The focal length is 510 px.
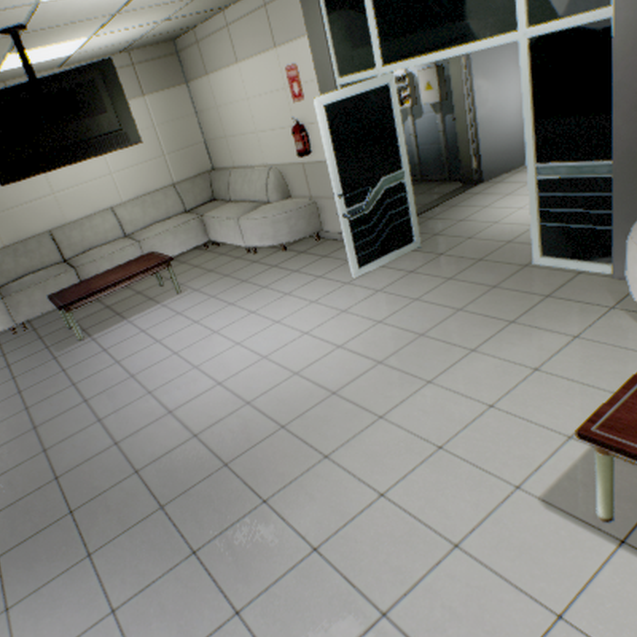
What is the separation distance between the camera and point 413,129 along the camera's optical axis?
344 inches

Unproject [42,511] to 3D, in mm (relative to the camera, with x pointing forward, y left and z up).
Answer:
(3415, 1965, -1374)

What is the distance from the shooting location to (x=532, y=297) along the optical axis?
15.2 ft

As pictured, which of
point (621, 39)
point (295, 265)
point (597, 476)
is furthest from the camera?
point (295, 265)

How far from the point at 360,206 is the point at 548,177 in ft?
5.99

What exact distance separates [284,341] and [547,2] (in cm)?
345

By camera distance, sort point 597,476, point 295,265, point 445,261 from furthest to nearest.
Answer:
point 295,265 → point 445,261 → point 597,476

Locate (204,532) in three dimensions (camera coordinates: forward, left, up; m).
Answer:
(2.97, 0.69, -1.27)

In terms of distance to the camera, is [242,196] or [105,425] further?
[242,196]

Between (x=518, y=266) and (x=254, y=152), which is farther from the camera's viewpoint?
(x=254, y=152)

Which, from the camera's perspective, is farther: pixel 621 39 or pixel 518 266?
pixel 518 266

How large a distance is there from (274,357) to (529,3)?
11.6 ft

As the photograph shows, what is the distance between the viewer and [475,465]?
119 inches

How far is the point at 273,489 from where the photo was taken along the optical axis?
3.17 m

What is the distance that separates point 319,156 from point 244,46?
1.94m

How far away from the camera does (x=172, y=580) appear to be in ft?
8.88

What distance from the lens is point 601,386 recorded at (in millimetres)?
3430

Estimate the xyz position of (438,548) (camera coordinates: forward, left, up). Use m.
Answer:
(2.60, -0.57, -1.13)

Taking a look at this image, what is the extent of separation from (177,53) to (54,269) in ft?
13.9

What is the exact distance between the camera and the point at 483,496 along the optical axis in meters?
2.83

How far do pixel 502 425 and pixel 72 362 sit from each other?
4621mm

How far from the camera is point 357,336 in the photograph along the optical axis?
4.68 m

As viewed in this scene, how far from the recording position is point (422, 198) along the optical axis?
8.20 m
